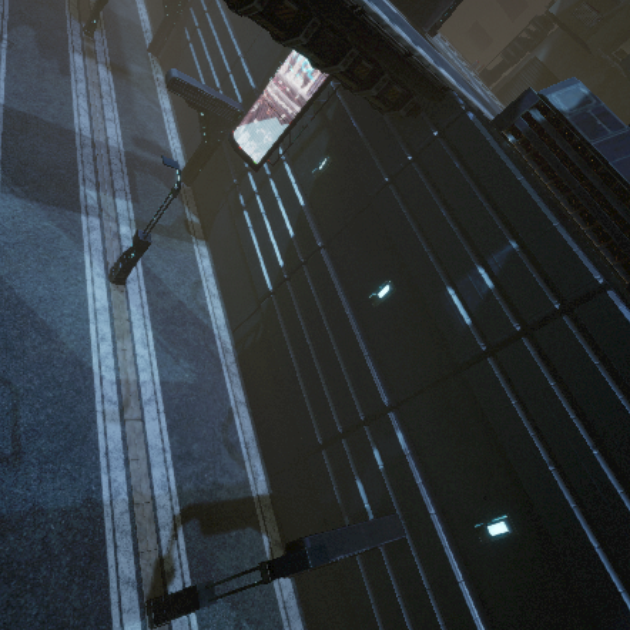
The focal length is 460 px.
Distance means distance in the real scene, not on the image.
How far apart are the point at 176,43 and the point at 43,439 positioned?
2546 cm

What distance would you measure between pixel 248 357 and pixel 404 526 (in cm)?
853

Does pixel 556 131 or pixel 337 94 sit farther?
pixel 337 94

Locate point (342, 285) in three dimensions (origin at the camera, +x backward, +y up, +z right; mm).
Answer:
(-15225, 1003, 854)

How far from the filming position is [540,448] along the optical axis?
1032cm

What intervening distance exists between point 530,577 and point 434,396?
429 cm

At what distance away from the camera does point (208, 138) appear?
21089 millimetres

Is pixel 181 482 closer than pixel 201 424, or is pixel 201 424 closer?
pixel 181 482

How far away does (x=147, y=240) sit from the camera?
49.6 ft

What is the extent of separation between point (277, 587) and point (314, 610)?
128 cm

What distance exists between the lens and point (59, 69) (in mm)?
21016

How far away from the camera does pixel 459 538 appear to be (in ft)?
37.6

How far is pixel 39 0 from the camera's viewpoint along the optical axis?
908 inches

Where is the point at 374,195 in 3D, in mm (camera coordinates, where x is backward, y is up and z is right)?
(-14573, 3813, 1814)

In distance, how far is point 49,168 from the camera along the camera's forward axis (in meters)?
17.2

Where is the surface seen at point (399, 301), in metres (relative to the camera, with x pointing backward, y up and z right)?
(-13.49, 0.43, 2.40)

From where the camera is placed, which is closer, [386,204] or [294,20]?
[294,20]

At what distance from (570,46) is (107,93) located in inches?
928

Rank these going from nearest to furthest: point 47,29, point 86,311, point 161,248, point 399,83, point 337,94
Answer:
point 399,83 < point 86,311 < point 337,94 < point 161,248 < point 47,29

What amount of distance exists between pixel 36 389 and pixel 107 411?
210cm

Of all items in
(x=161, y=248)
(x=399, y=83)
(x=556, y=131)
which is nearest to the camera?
(x=556, y=131)

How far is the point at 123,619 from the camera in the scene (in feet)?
36.3

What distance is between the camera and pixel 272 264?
17.4m
